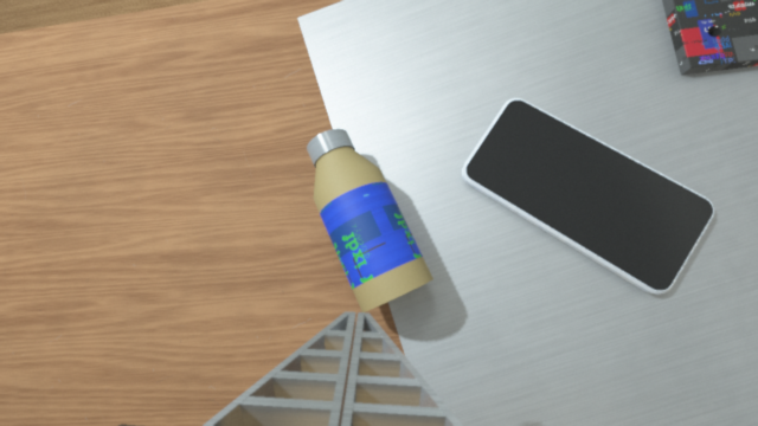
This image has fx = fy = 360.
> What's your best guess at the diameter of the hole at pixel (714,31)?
0.8 centimeters.
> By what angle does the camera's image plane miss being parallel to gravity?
78 deg.
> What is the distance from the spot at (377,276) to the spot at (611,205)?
15.9 centimeters.
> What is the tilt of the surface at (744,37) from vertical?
90 deg.
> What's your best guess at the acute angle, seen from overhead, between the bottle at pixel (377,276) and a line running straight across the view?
65 deg.
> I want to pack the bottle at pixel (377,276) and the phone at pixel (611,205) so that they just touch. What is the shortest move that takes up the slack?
5.2 centimeters.
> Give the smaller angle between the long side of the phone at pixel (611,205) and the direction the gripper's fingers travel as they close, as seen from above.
32 deg.
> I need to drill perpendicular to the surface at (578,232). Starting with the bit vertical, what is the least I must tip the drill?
0 deg.
